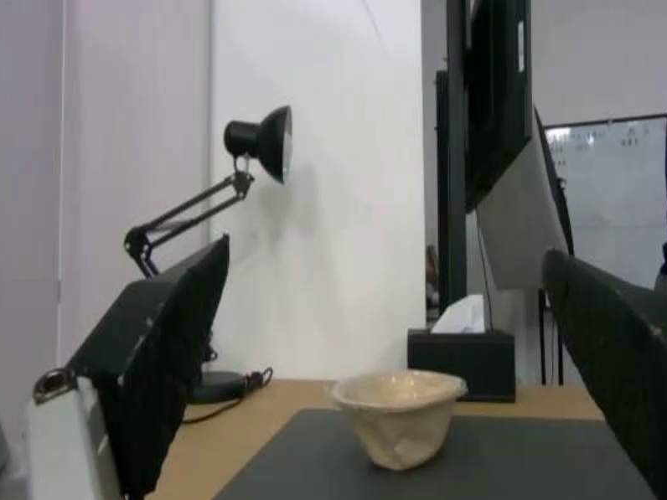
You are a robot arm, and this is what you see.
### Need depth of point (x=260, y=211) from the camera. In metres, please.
1.008 m

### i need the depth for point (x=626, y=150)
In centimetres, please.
252.5 cm

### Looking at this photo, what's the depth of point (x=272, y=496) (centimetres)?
41.5 cm

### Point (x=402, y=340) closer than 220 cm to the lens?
yes

